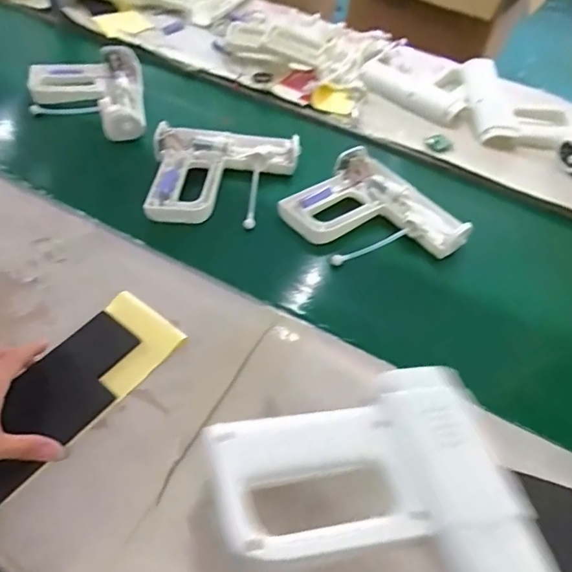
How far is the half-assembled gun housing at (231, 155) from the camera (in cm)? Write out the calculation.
Edge pixels: (153, 152), (296, 166)
True size ≈ 21.0 cm
Apparent size = sqrt((296 - 153)^2 + (166 - 152)^2) = 144 px
Focal length ≈ 480 px
Depth = focal length * true size / apparent size = 480 * 21.0 / 144 = 70.0 cm
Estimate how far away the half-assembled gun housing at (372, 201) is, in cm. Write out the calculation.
Edge pixels: (337, 157), (461, 246)
True size ≈ 21.3 cm
Apparent size = sqrt((461 - 337)^2 + (246 - 157)^2) = 153 px
Depth = focal length * true size / apparent size = 480 * 21.3 / 153 = 66.8 cm
